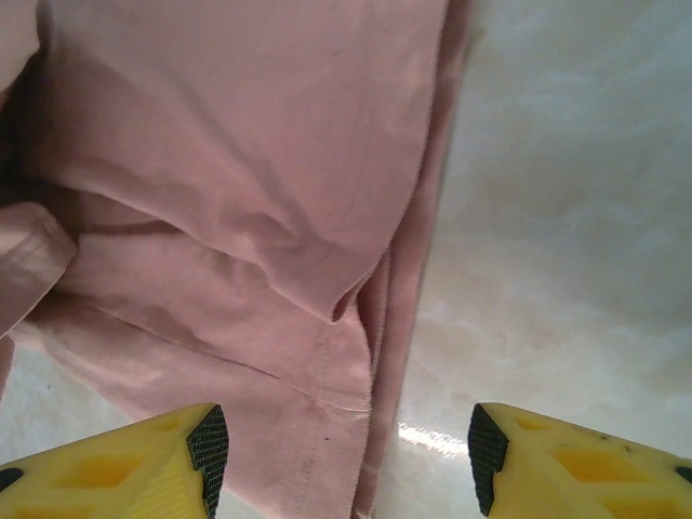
Question: If I'm looking through this camera, how far away is the spot at 556,399 in mm? No need to be exact.
Answer: 128

Question: How far does the spot at 553,269 lie from the point of view of this shot in mm? No need to be exact.
Answer: 126

Question: Where along the depth axis is the spot at 322,414, counting from the camera in mm? No need to be exact.
Answer: 171

Question: Depth estimate for the spot at 195,269, please. Answer in mm. No need to be exact.
Answer: 200

Question: Based on this photo, what's the distance between the spot at 322,414 and the spot at 409,207 in mm? No need to be exact.
Answer: 90

